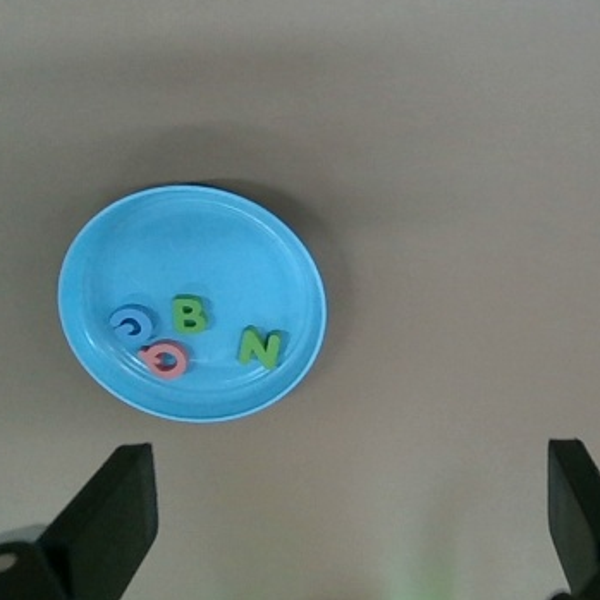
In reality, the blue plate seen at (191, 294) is 0.20 m wide.
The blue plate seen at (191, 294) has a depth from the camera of 0.52 m.
